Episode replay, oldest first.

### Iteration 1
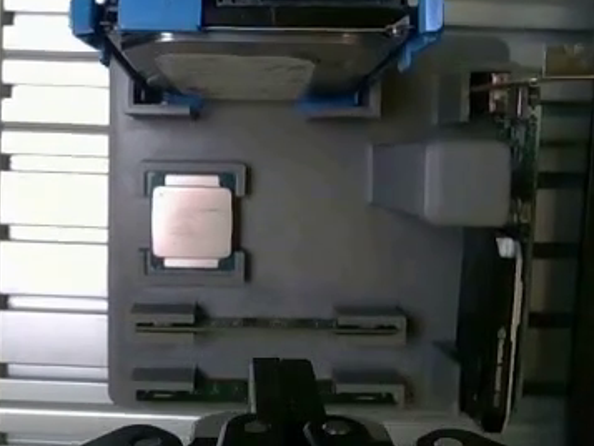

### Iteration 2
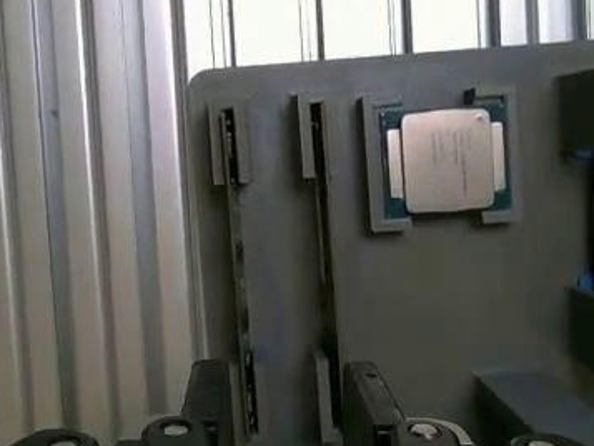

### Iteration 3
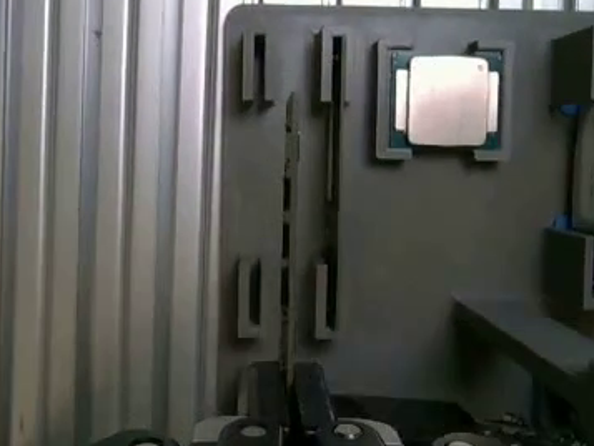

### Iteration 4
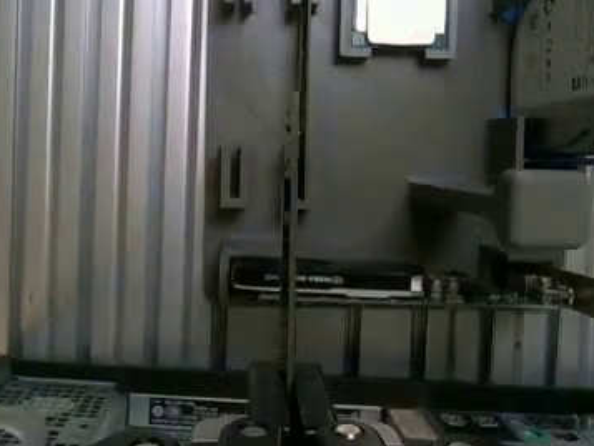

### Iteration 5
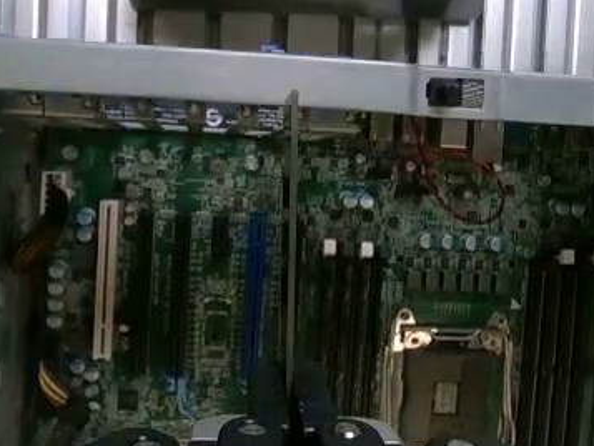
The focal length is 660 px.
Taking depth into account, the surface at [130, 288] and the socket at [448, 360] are 18.8 cm apart.
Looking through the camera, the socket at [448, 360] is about 39.5 cm away.
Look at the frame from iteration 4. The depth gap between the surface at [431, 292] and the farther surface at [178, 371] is 5.0 cm.
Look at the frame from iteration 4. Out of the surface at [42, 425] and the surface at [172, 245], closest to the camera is the surface at [42, 425].
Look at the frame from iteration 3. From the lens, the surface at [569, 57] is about 31.4 cm away.
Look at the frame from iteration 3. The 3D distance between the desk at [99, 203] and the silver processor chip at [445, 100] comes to 17.6 cm.
